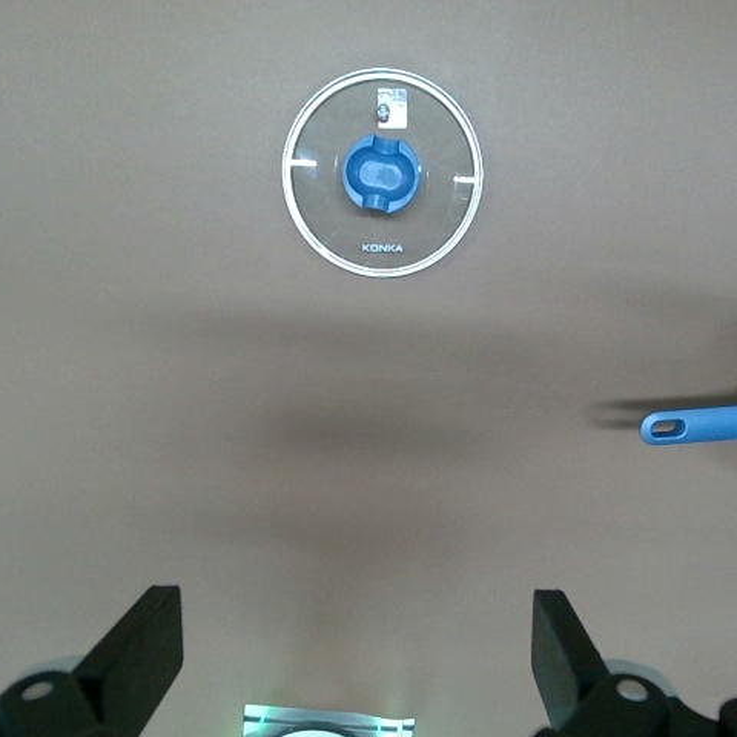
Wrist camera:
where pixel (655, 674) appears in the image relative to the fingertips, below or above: below
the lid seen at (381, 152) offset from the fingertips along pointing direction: 31.6cm
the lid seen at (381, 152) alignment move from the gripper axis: left: 0.3cm, then up: 20.8cm
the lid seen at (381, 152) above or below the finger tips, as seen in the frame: above
